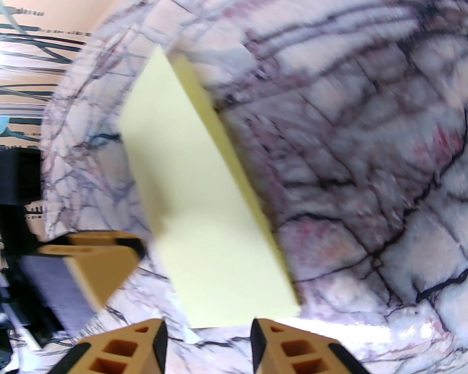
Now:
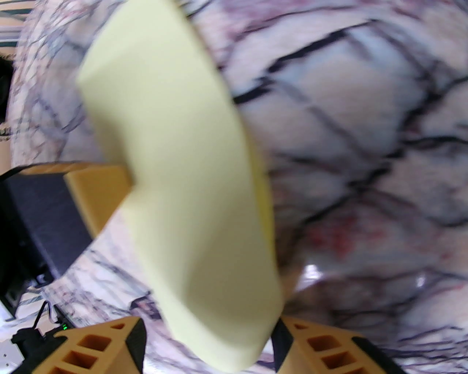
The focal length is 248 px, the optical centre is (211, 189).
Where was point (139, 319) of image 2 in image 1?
on the gripper
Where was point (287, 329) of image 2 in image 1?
on the gripper
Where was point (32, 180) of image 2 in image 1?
moved
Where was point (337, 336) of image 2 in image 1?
on the gripper
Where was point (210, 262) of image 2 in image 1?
out of view
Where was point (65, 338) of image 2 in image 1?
on the gripper
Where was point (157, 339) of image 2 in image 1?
out of view
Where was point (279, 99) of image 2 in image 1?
[236, 352]
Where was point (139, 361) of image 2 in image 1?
on the gripper
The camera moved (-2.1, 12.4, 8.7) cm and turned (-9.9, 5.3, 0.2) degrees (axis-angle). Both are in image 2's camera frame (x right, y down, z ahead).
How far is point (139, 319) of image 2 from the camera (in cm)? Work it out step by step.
Same point in image 1: it moves with the camera, so can't triangulate
Depth by eye ≈ 8.3 cm
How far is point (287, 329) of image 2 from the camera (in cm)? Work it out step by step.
Same point in image 1: it moves with the camera, so can't triangulate
Depth by eye ≈ 7.2 cm
